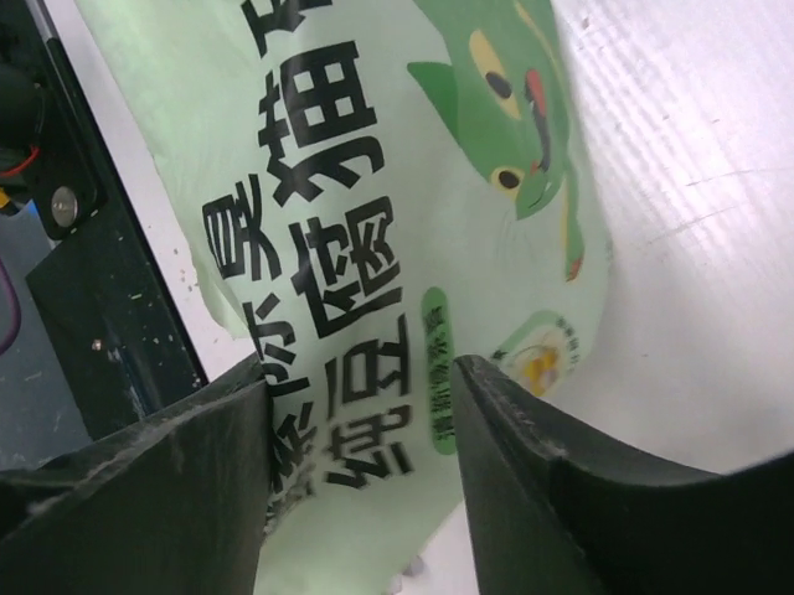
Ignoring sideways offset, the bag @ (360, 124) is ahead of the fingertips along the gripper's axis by 1.8cm.
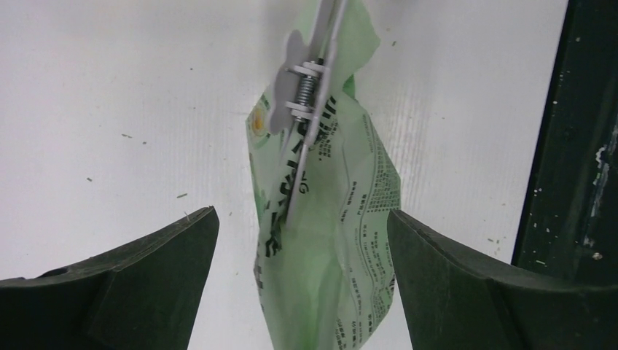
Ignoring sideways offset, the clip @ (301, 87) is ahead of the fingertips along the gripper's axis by 4.0cm.
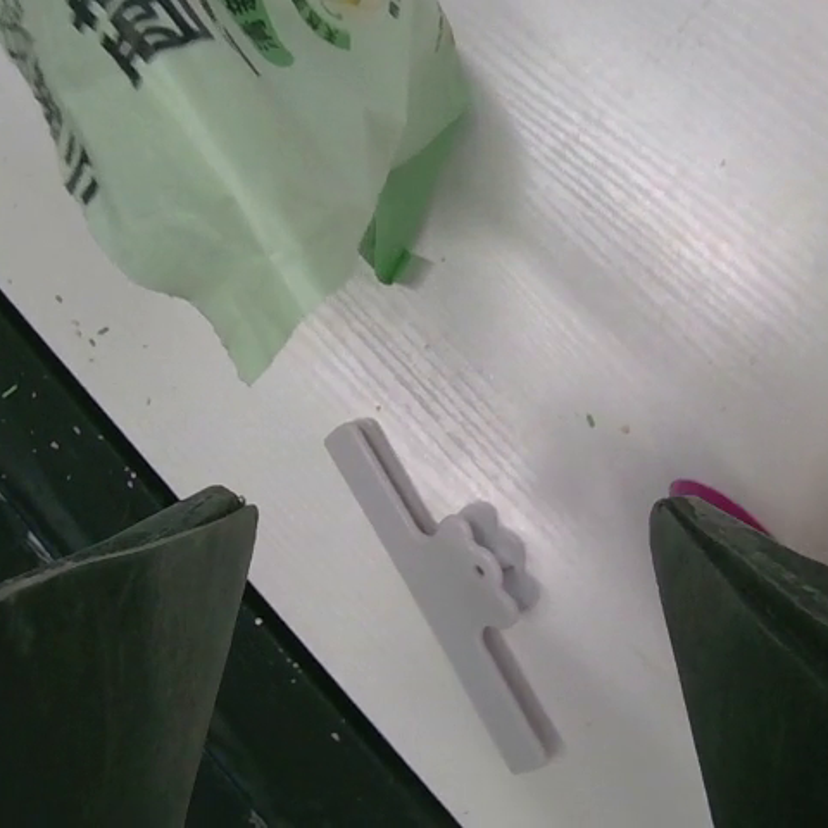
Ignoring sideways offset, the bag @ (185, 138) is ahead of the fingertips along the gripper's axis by 2.9cm.
